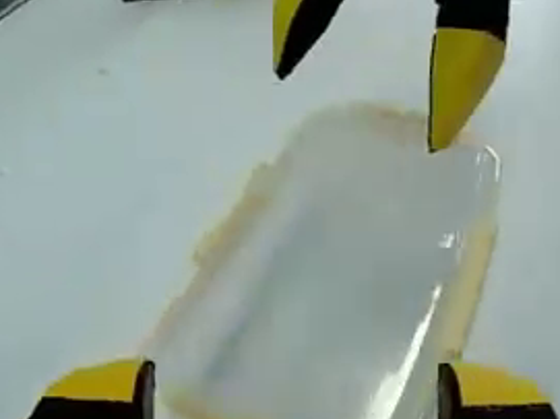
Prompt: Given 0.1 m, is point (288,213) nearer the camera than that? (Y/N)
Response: N

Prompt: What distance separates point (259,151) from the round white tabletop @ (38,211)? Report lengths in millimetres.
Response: 192 mm

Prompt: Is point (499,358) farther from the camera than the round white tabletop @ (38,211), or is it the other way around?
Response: The round white tabletop @ (38,211)

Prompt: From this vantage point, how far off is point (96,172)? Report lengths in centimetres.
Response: 34.5 cm

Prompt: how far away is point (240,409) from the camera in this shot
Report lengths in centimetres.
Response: 20.4 cm

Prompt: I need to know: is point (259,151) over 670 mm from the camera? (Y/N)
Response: N

